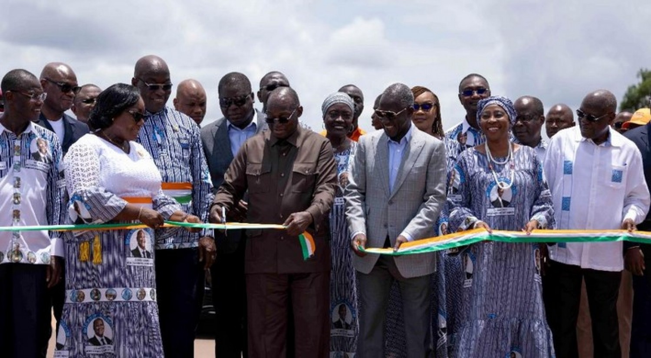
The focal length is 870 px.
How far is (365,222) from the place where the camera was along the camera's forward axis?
6891 millimetres

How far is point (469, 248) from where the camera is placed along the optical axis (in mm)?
6805

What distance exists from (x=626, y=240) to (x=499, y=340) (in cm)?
139

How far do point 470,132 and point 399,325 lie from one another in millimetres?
1991

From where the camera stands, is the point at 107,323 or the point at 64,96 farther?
the point at 64,96

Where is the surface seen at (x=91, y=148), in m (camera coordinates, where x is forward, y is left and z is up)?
(6.06, 1.64, 0.21)

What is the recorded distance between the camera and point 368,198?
6.93 metres

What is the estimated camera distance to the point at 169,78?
23.5ft

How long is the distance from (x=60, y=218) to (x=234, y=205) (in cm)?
134

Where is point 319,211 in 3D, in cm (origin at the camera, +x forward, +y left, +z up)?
(657, 4, -25)

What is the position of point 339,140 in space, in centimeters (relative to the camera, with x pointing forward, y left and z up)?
(762, -12, 34)

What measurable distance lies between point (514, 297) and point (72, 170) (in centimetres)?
341

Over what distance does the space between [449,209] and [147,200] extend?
94.2 inches

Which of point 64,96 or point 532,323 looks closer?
point 532,323

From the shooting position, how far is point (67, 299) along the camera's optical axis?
6.11 meters

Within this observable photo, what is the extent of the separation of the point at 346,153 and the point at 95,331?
2718mm

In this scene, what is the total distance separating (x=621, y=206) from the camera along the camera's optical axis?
7.08m

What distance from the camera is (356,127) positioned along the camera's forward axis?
8.57m

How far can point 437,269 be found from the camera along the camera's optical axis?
23.7 ft

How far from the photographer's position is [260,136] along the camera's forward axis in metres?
7.07
